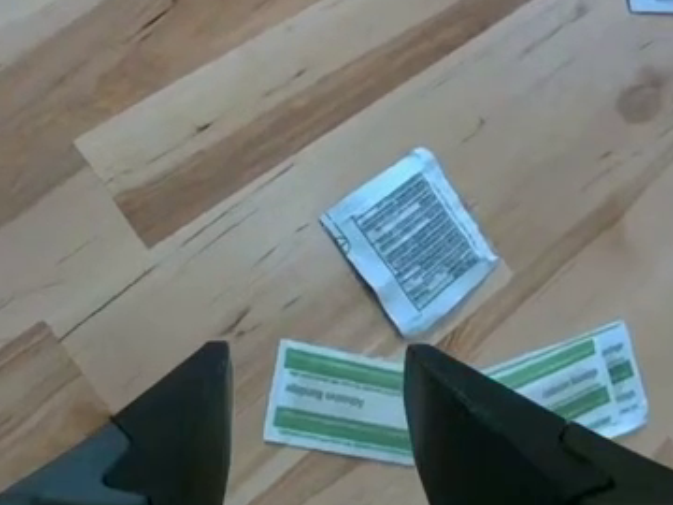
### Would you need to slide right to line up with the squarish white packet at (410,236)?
yep

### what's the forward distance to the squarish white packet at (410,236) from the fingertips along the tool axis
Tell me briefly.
Still 0.119 meters.

